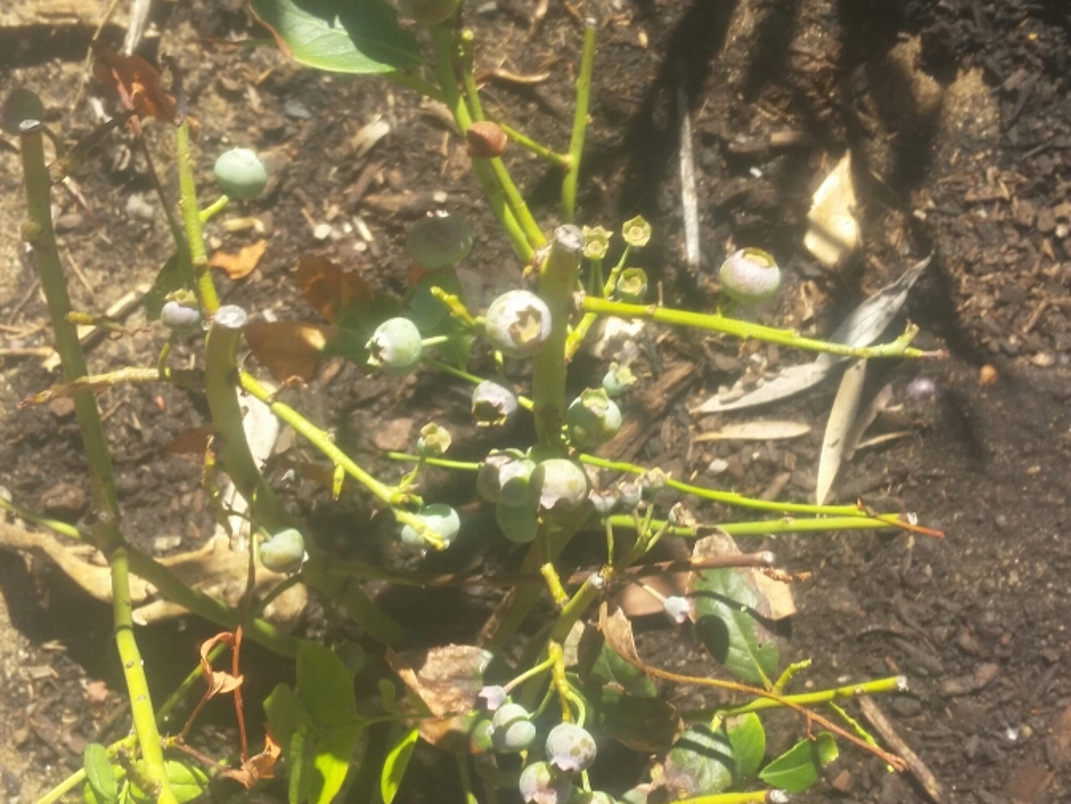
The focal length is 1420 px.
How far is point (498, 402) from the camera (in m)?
0.325
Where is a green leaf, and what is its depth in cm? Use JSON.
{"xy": [332, 23], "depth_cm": 32.4}
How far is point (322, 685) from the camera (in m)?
0.343
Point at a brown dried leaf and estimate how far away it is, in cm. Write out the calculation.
Location: (443, 689)
Opposite edges: (432, 648), (459, 752)
Span in pixels = √((459 − 432)² + (752 − 648)²) = 107 px
Physical span ≈ 2.7 cm
Distance = focal length × physical span / span in pixels = 1420 × 2.7 / 107 = 35.8 cm
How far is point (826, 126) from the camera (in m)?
0.471
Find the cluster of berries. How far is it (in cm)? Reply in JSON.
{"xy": [552, 769], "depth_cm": 32.7}
